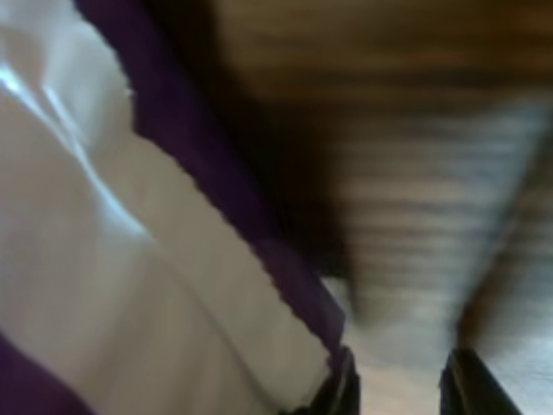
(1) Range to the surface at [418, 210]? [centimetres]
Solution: It's roughly 7.8 cm from the lens.
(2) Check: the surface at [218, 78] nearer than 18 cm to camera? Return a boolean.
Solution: True
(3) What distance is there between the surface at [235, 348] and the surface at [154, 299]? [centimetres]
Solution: About 1.2 cm.
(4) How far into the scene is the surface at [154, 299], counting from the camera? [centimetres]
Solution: Roughly 8.8 cm from the viewpoint.
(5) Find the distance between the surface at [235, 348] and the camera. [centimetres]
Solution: It's about 8.7 cm away.
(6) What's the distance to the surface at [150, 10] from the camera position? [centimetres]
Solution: The camera is 7.1 cm from the surface at [150, 10].
